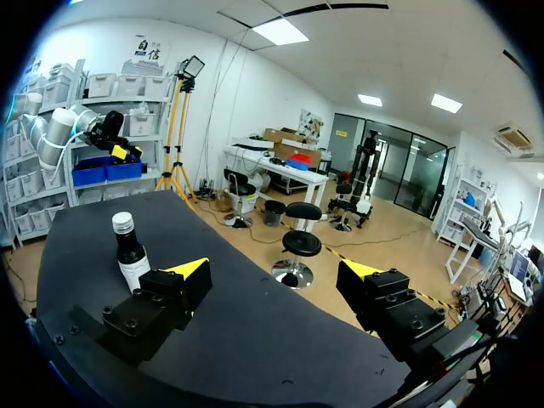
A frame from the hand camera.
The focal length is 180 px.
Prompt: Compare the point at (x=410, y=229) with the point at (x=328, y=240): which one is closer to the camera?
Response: point at (x=328, y=240)

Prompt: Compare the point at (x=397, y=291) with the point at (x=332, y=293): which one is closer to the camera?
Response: point at (x=397, y=291)

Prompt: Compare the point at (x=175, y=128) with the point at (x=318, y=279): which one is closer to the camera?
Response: point at (x=318, y=279)

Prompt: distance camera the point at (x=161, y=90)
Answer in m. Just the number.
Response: 1.29

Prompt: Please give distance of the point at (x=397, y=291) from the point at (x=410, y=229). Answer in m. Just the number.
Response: 4.00

